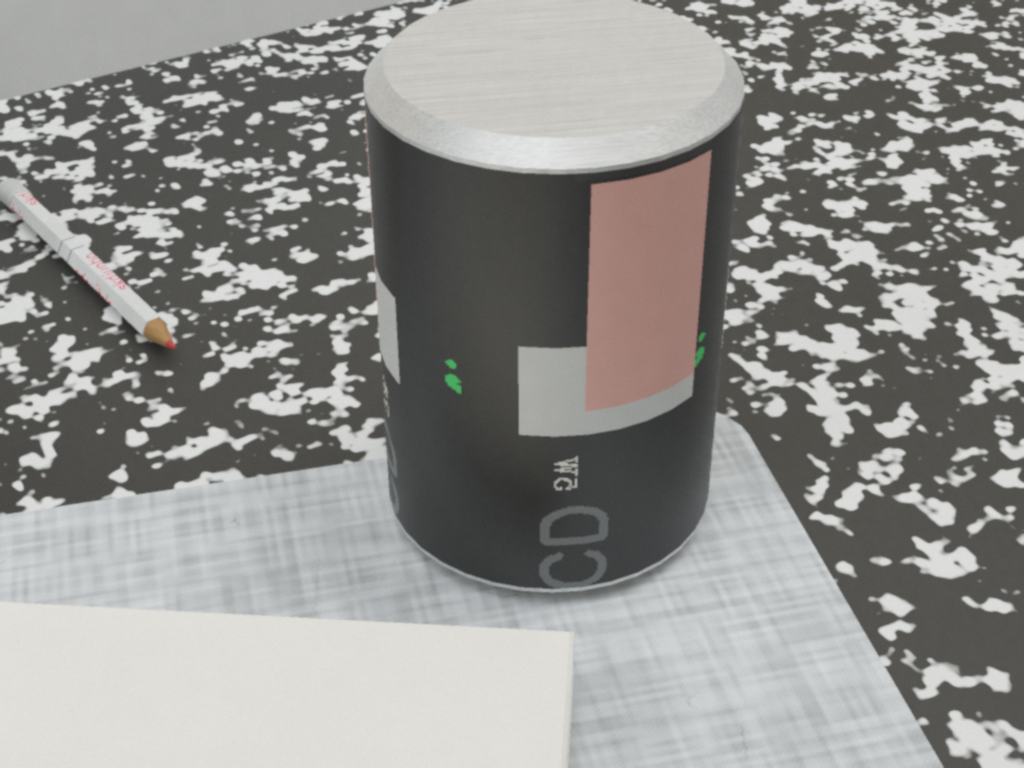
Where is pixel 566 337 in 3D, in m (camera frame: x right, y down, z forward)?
(0.010, -0.009, 0.302)

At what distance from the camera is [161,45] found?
2.544ft

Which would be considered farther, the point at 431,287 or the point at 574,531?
the point at 574,531

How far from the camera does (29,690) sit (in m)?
0.30

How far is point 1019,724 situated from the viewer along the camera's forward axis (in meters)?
0.32

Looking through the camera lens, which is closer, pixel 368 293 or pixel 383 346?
pixel 383 346

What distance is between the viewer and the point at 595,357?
0.31 metres

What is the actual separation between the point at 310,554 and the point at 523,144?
12.0 cm

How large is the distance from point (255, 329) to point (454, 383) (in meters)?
0.13

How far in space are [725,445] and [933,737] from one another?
9.6 centimetres

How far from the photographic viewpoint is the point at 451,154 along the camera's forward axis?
0.935 feet

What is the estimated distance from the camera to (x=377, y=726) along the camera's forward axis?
0.949 feet

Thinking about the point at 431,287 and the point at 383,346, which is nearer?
the point at 431,287

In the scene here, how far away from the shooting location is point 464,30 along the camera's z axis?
0.32 m

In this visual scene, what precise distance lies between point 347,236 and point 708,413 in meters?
0.17

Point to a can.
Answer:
(551, 282)

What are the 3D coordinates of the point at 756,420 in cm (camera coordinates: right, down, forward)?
(6.1, 0.9, 40.0)

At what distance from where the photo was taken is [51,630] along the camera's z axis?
12.17 inches
